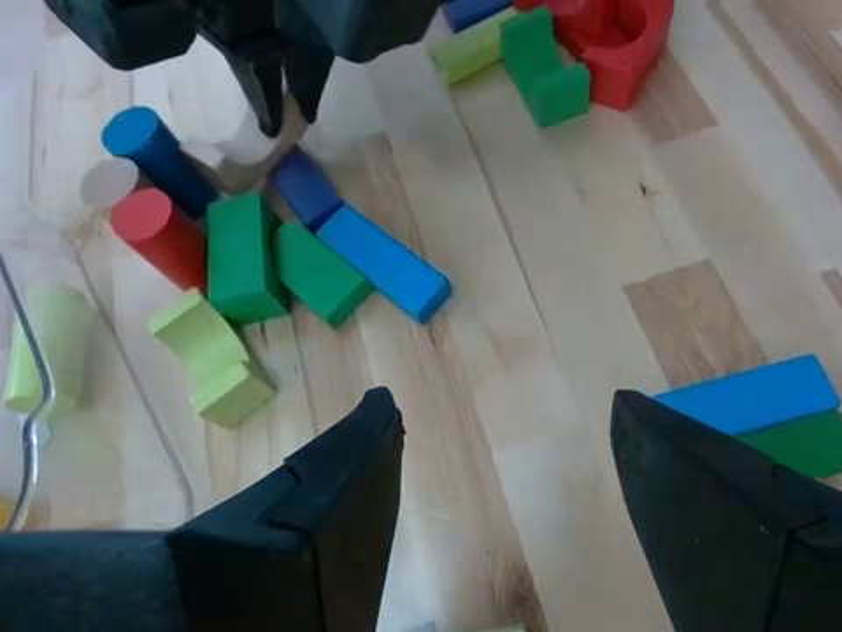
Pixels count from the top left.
Input: Suppose the light green block near 462,53 is moved to where the red cylinder near 155,227 now sits. Which way does it go in the image, left or right?
Output: left
Input: Someone sees this photo directly on a screen. Which half, left or right, should they look at to find the red cylinder near 155,227?
Output: left
Input: In a coordinate system for this image where y increases upward, would the light green block near 462,53 get a higher y value than the red cylinder near 155,227?
Output: yes
Input: If this photo were rotated 180 degrees, which would then sit nearer the bottom edge, the red cylinder near 155,227 or the light green block near 462,53?
Output: the light green block
